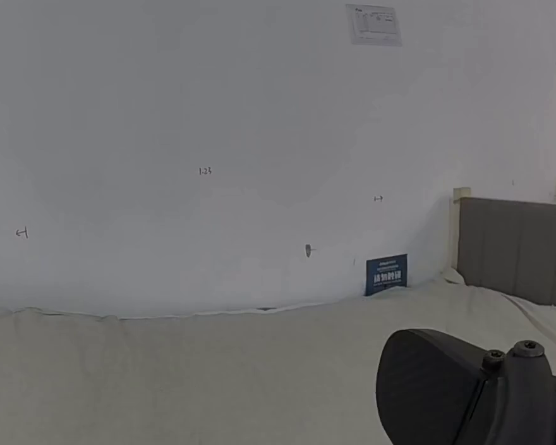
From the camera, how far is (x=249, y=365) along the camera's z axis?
0.816 meters

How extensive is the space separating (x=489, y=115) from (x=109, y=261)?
5.254 ft

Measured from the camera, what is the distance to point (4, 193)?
0.966m

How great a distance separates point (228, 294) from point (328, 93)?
0.758 meters

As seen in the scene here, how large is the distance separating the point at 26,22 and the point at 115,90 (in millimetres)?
449

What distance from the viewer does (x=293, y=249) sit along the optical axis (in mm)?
1226

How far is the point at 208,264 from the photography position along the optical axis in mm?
1161

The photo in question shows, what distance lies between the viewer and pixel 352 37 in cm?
118.6

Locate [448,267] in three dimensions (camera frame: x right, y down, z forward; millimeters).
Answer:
(670, 194, 1337)

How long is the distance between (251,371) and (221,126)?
29.04 inches

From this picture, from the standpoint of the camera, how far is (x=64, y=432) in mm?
492

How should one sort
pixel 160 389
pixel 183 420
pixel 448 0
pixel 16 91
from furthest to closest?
pixel 448 0 > pixel 16 91 > pixel 160 389 > pixel 183 420

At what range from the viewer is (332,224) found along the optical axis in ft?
4.096

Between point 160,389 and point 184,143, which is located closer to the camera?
point 160,389

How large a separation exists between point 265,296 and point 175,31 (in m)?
0.946

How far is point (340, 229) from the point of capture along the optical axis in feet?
4.130

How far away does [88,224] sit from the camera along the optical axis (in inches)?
41.40

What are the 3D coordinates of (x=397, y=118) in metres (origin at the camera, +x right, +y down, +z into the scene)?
(0.455, -0.358, 1.265)

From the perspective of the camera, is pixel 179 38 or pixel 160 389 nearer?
pixel 160 389

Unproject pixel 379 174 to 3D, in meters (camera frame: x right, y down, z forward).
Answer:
(0.367, -0.160, 1.271)

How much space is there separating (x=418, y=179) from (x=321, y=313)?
23.95 inches

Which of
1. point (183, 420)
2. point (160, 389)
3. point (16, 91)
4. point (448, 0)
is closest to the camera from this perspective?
point (183, 420)

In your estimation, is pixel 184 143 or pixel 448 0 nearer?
pixel 184 143
